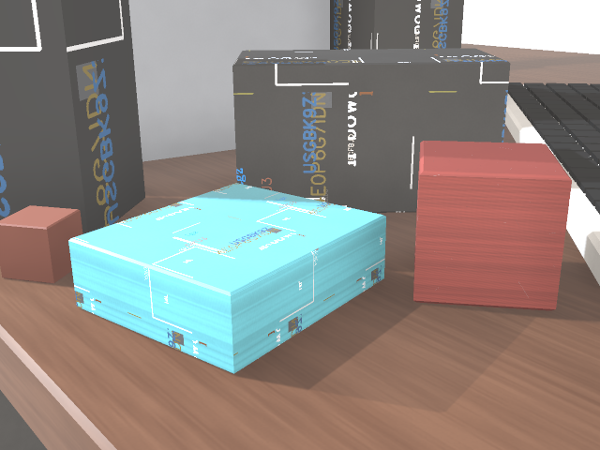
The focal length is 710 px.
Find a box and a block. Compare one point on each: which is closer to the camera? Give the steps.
Box: pixel (359, 118), depth: about 33.3 cm
Block: pixel (489, 224), depth: about 23.8 cm
Compare the depths: 23.8 < 33.3
Closer to the camera: block
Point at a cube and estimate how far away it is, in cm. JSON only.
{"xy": [38, 243], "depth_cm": 26.6}
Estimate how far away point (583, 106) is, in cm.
52.6
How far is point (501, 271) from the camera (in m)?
0.243
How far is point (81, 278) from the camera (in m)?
0.244
